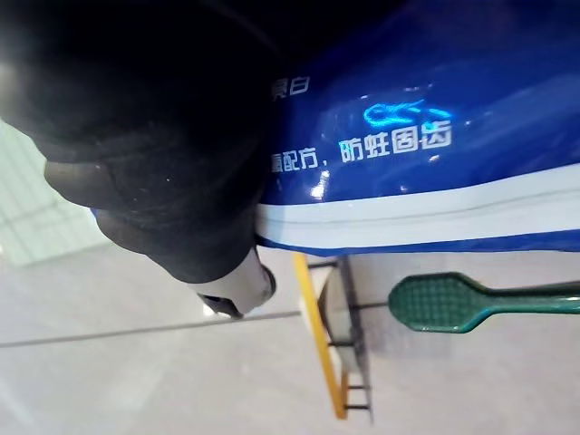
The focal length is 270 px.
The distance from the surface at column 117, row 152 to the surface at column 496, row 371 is 621 millimetres.
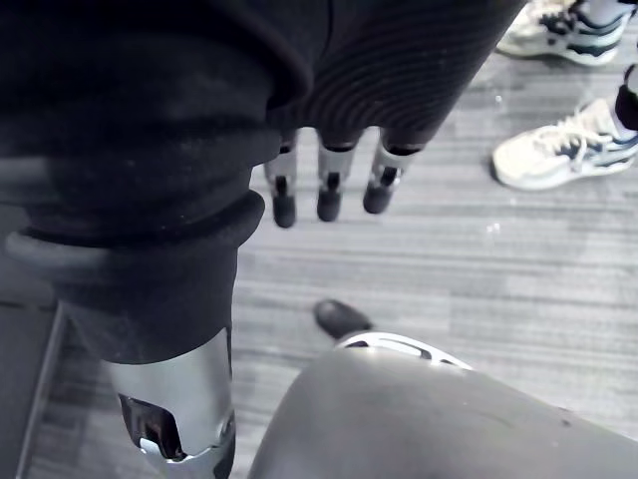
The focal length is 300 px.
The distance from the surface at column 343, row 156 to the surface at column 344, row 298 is 494 millimetres.
